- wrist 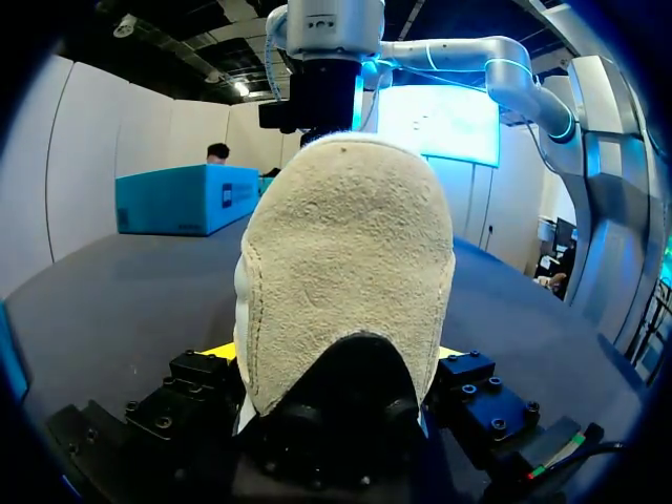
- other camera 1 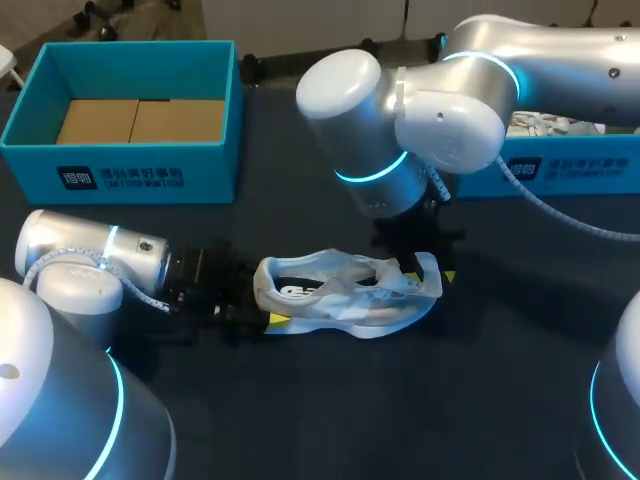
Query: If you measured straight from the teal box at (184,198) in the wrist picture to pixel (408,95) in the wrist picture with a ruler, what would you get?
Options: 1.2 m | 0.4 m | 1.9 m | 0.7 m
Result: 1.9 m
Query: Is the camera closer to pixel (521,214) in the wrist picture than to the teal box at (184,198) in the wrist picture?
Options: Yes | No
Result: No
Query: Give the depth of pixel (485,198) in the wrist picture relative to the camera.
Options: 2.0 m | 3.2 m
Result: 2.0 m
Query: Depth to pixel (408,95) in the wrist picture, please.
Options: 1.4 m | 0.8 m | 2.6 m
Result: 1.4 m
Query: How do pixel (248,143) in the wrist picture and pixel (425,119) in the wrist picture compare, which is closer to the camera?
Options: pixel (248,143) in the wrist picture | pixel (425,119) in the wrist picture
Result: pixel (425,119) in the wrist picture
